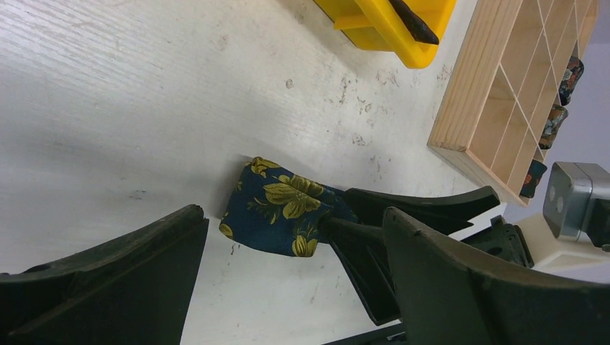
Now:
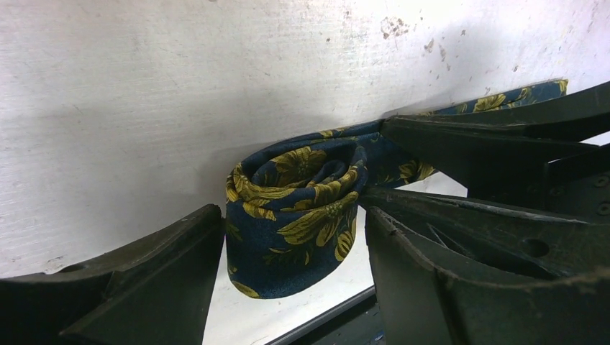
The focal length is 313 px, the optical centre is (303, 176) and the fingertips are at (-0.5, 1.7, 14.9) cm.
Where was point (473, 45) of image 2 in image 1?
[394, 170]
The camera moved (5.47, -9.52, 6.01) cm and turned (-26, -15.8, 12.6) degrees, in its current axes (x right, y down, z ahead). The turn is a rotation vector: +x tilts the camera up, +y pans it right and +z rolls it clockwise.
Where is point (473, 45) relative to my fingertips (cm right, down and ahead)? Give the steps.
In image 1: (394, 170)
Lens distortion: small
Without the rotation = (394, 170) rotated by (26, 15.8, -12.6) degrees = (499, -36)
Parallax in y = -36 - 45 = -81 px
Pixels from centre = -36 - 176 = -212 px
Depth = (focal length * move down - pixels from centre * move ahead) / parallax = (313 * (-9.52) - (-212) * 6.01) / (-81) = (-2979.76 - (-1274.12)) / (-81) = -1705.64 / (-81) = 21.1 cm
Right of the camera ~ 11.7 cm
Down from the camera ~ -9.0 cm
Offset = (right, down, depth) - fingertips = (11.7, -9.0, 21.1) - (-0.5, 1.7, 14.9) = (12.2, -10.7, 6.2) cm
Between the fingers? no
